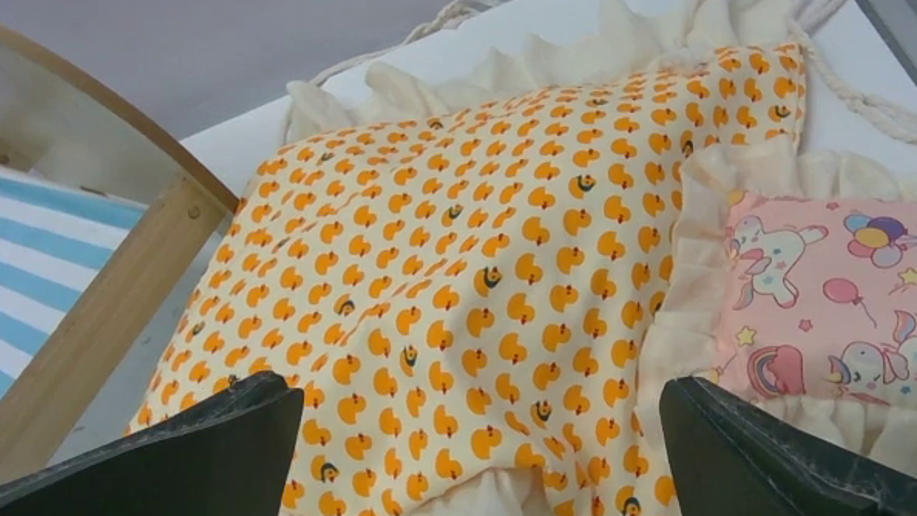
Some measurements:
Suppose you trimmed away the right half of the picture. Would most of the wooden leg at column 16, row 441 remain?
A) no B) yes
B) yes
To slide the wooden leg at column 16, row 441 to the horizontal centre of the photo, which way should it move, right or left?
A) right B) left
A) right
